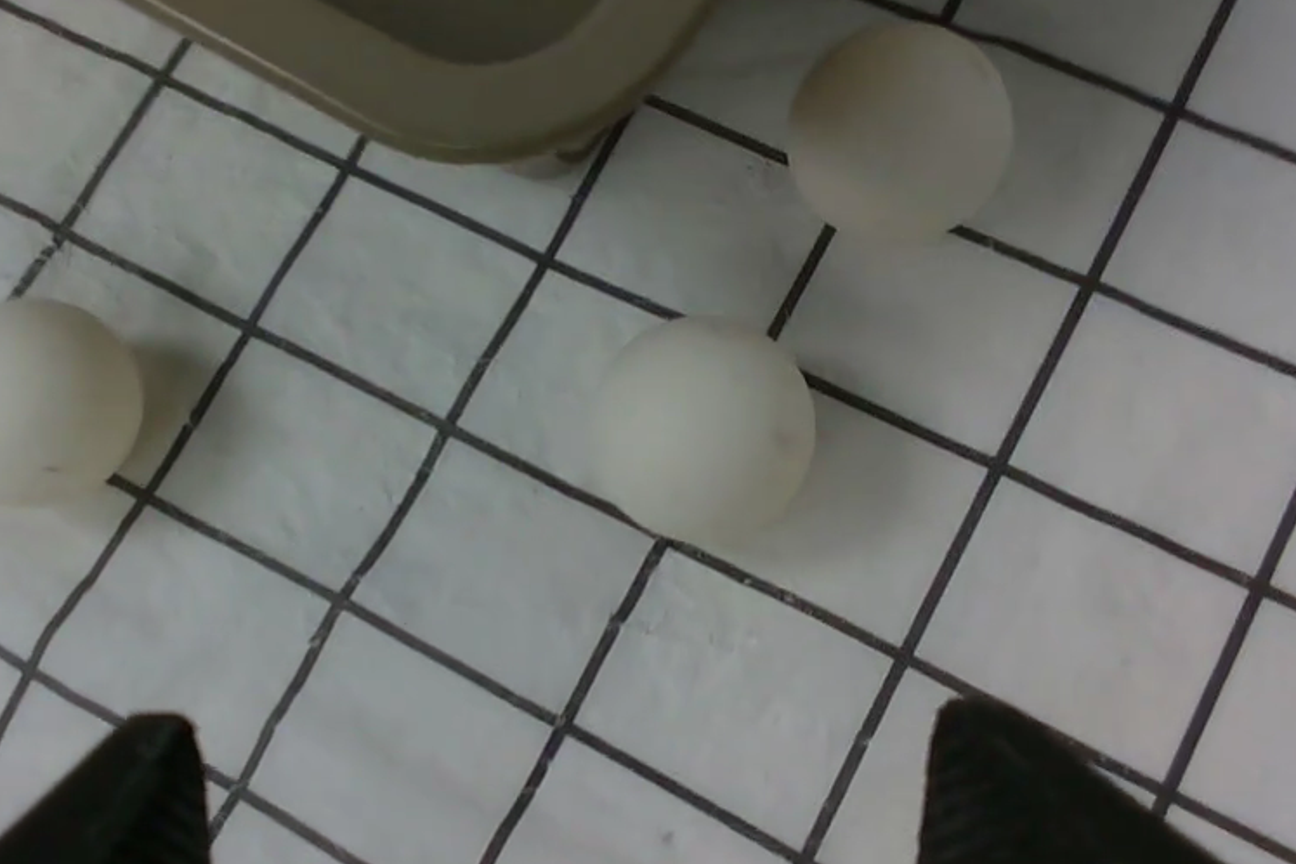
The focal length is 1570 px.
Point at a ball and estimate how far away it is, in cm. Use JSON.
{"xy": [901, 113], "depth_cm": 28.3}
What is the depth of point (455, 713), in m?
0.289
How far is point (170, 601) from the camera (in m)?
0.303
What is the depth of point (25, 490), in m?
0.289
